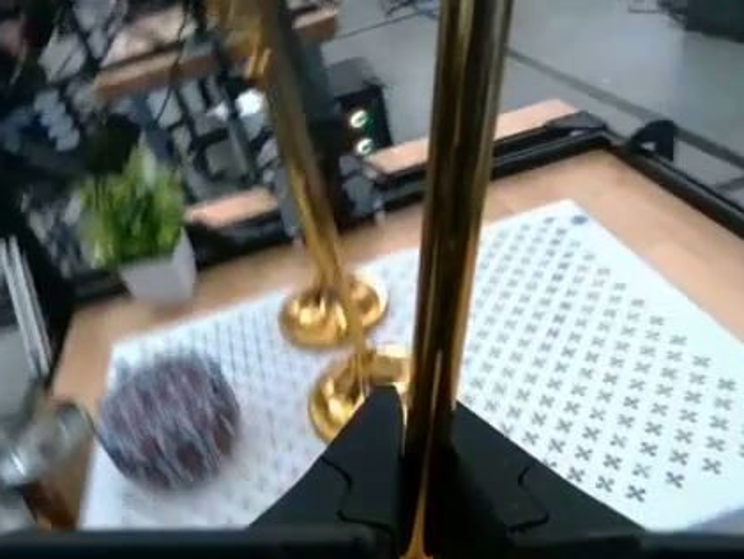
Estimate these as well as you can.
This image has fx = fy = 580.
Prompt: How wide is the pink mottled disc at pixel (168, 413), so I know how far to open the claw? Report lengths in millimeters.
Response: About 59 millimeters.

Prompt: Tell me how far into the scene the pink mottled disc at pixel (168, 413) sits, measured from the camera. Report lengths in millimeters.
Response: Looks like 251 millimeters.

